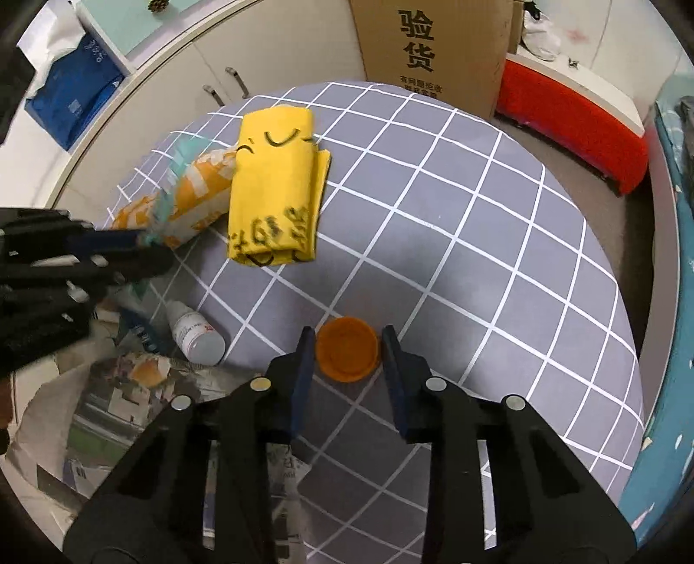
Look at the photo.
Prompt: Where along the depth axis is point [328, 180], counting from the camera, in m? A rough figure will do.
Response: 0.17 meters.

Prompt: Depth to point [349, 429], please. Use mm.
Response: About 115 millimeters.

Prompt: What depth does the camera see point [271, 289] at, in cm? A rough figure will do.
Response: It's 15 centimeters away.

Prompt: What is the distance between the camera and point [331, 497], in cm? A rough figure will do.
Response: About 10 centimeters from the camera.

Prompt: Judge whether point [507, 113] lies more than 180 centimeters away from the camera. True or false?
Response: false

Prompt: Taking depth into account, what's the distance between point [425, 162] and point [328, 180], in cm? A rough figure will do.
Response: About 6 centimeters, straight-line.

